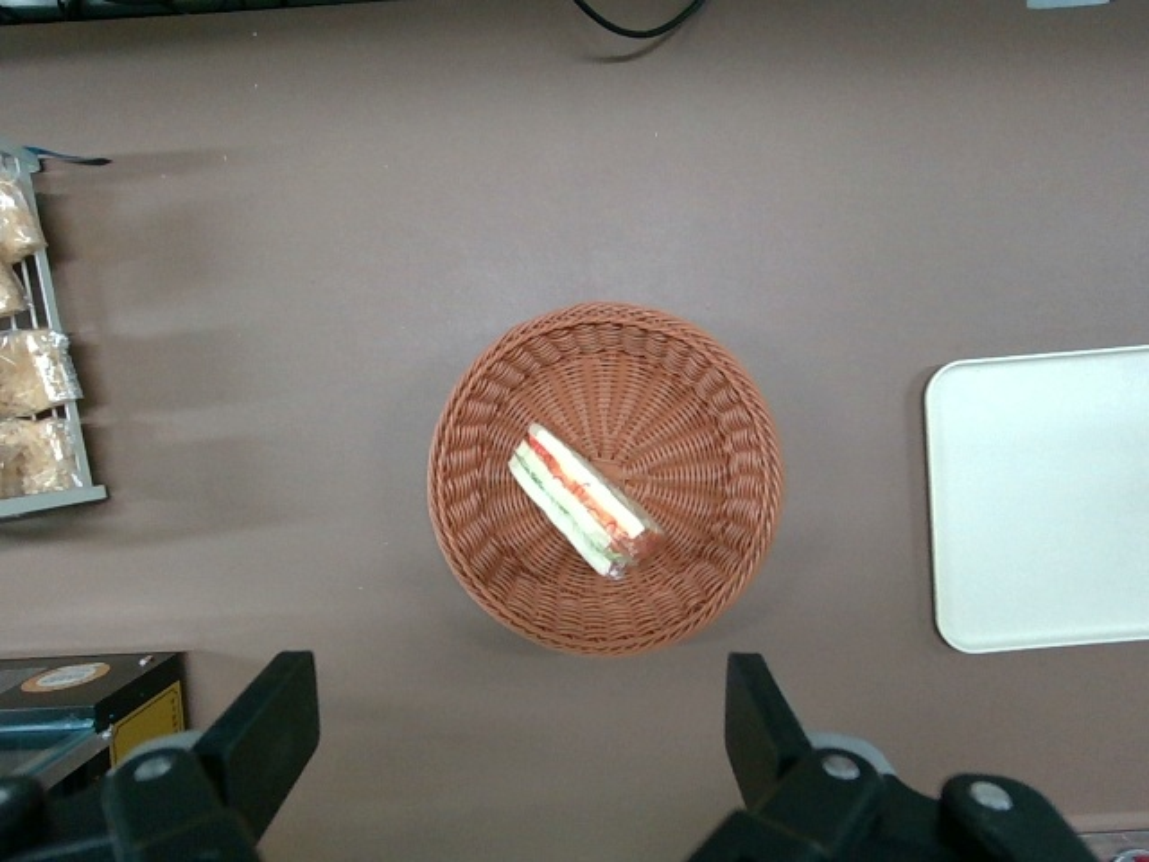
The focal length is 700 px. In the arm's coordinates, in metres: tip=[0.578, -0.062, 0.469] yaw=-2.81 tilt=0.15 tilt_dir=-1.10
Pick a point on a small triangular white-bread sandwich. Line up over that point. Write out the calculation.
Small triangular white-bread sandwich: pixel (580, 496)
Where the gripper would land: (571, 497)
Offset right in the image ≈ 0.007 m
Offset up in the image ≈ 0.001 m
Image right, in the arm's axes = (cos(yaw), sin(yaw)) = (cos(-2.81), sin(-2.81)) = (-0.946, -0.326)
Image up, in the arm's axes = (-sin(yaw), cos(yaw)) = (0.326, -0.946)
Move = offset right × image right + offset up × image up = 0.007 × (-0.946, -0.326) + 0.001 × (0.326, -0.946) = (-0.006, -0.003) m
Goal = tip + move = (0.578, -0.062) + (-0.006, -0.003) = (0.572, -0.065) m
Length of the move = √((-0.006)² + (-0.003)²) = 0.007 m
Lined up to begin with (within 0.02 m)? 0.007 < 0.02, so yes
